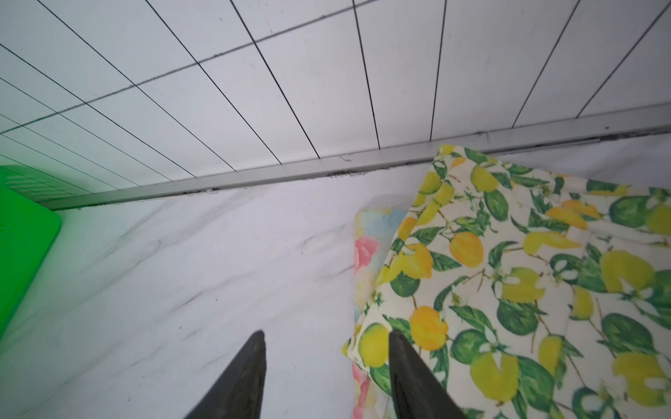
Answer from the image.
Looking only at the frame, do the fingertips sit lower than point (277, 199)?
Yes.

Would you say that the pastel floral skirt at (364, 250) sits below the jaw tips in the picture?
No.

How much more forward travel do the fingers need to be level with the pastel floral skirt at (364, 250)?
Measured along the approach axis, the fingertips are short of the pastel floral skirt at (364, 250) by 11.1 cm.

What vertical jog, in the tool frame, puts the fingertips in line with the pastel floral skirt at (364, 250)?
The TCP, moving up or down in the tool frame to center on the pastel floral skirt at (364, 250), needs to go 4.0 cm down.

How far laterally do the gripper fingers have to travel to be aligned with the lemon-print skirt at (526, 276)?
Taken left-right from the claw, the lemon-print skirt at (526, 276) is located 13.0 cm to the right.

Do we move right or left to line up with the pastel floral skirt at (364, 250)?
The pastel floral skirt at (364, 250) is positioned to the gripper's right.

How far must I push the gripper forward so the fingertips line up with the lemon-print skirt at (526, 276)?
The gripper's remaining advance to be level with the lemon-print skirt at (526, 276) is 5.3 cm.

